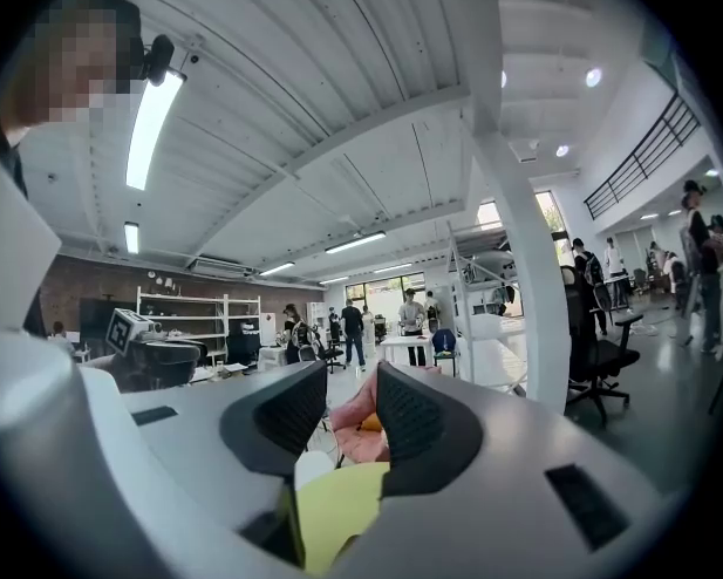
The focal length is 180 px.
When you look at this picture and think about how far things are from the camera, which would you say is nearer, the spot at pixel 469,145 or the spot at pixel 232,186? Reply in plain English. Comparing the spot at pixel 469,145 with the spot at pixel 232,186, the nearer to the camera is the spot at pixel 469,145.
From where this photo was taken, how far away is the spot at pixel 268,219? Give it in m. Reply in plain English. Measured from the camera, the spot at pixel 268,219 is 2.53 m away.
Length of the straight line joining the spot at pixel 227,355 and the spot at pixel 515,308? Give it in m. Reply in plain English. A straight line from the spot at pixel 227,355 to the spot at pixel 515,308 would be 8.45 m long.
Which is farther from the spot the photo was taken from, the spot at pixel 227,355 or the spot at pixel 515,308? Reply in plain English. Measured from the camera, the farther of the spot at pixel 227,355 and the spot at pixel 515,308 is the spot at pixel 515,308.
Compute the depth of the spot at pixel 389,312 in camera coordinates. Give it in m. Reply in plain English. The estimated depth of the spot at pixel 389,312 from the camera is 5.06 m.
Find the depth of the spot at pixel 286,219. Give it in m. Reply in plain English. The camera depth at the spot at pixel 286,219 is 2.62 m.
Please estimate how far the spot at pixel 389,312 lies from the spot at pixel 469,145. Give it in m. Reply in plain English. Taking depth into account, the spot at pixel 389,312 and the spot at pixel 469,145 are 4.31 m apart.
